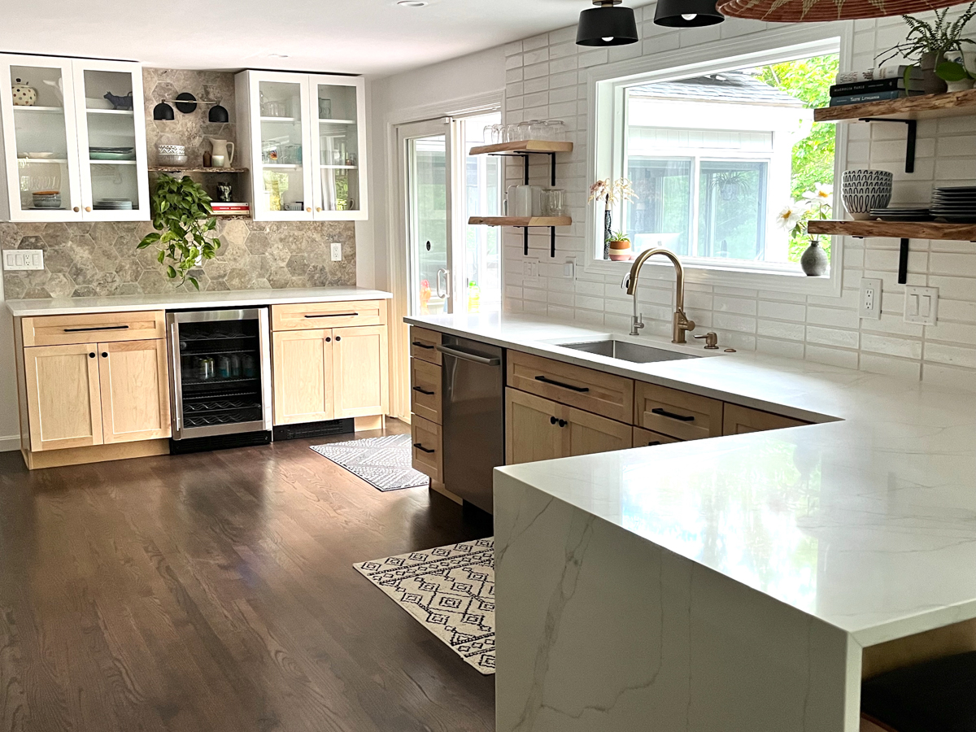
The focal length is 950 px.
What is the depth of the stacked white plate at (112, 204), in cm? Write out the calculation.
Edges: (93, 204), (132, 204)
Physical size ≈ 23.1 cm
Apparent size = 132 - 93 = 39 px
Distance from the camera = focal length * physical size / apparent size = 950 * 23.1 / 39 = 562.7 cm
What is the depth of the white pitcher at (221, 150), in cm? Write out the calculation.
Edges: (221, 139), (221, 167)
Physical size ≈ 17.9 cm
Apparent size = 167 - 139 = 28 px
Distance from the camera = focal length * physical size / apparent size = 950 * 17.9 / 28 = 607.3 cm
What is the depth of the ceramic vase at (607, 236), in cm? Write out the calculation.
Edges: (607, 208), (607, 259)
Physical size ≈ 23.8 cm
Apparent size = 259 - 208 = 51 px
Distance from the camera = focal length * physical size / apparent size = 950 * 23.8 / 51 = 443.3 cm
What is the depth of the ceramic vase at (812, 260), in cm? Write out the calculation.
Edges: (814, 239), (814, 276)
Physical size ≈ 13.0 cm
Apparent size = 276 - 239 = 37 px
Distance from the camera = focal length * physical size / apparent size = 950 * 13.0 / 37 = 333.8 cm
